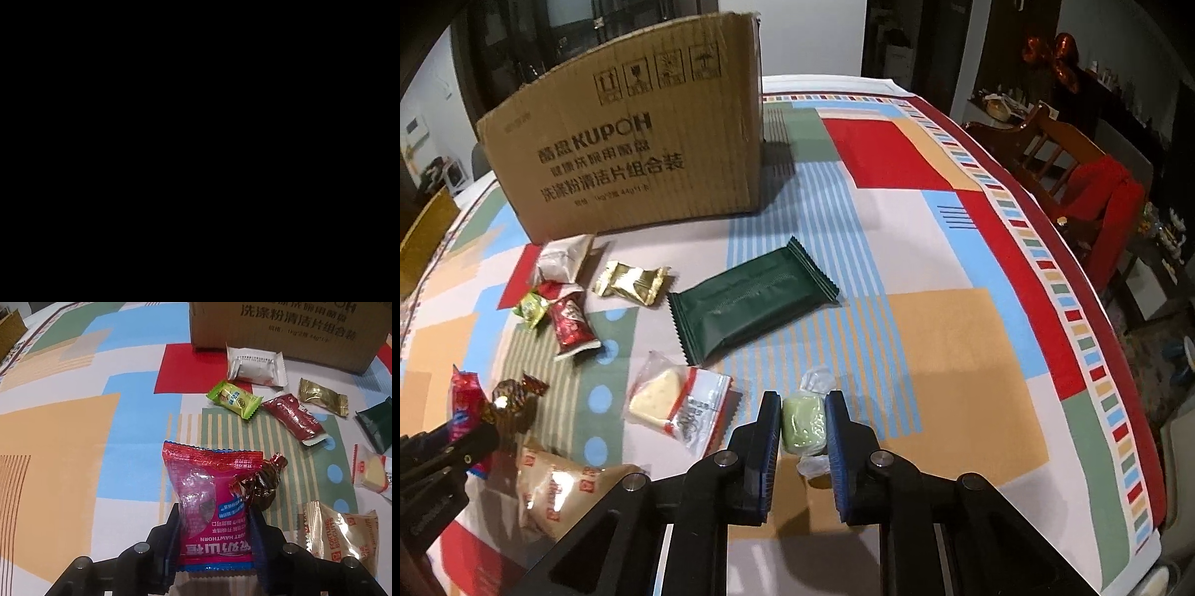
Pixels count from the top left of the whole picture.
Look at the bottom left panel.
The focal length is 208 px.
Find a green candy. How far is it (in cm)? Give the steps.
Location: (235, 398)
Endpoints: (214, 386), (256, 410)
Span in pixels = sqrt((256 - 214)^2 + (410 - 386)^2) = 48 px
Physical span: about 4.3 cm
Distance from the camera = focal length * physical span / span in pixels = 208 * 4.3 / 48 = 18.6 cm
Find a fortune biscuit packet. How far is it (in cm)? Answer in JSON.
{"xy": [340, 534], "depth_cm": 10.4}
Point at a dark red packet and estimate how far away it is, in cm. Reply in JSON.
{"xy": [296, 420], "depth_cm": 16.1}
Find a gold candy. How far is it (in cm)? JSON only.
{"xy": [323, 396], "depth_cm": 18.4}
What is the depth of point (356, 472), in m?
0.15
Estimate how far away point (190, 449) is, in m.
0.11
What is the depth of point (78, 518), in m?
0.14
